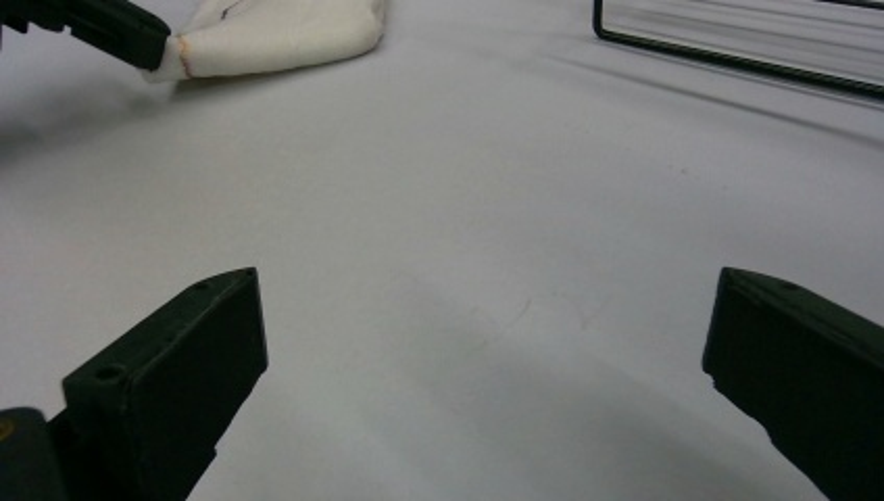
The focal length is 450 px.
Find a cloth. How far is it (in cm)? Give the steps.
Position in the image: (244, 36)
Edge pixels: (167, 42), (383, 24)
Apparent size = √((383 − 167)² + (42 − 24)²) = 217 px
True size ≈ 12.2 cm
Distance = focal length × true size / apparent size = 450 × 12.2 / 217 = 25.3 cm
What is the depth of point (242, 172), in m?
0.218
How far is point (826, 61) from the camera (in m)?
0.191
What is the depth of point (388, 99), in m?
0.232
